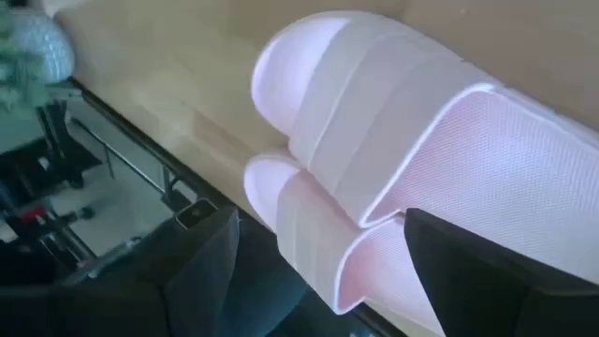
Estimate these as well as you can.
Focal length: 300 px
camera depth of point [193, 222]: 34.2 cm
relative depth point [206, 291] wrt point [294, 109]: -12.5 cm
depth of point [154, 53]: 32.5 cm
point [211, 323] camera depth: 7.9 cm
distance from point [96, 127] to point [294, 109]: 45.2 cm
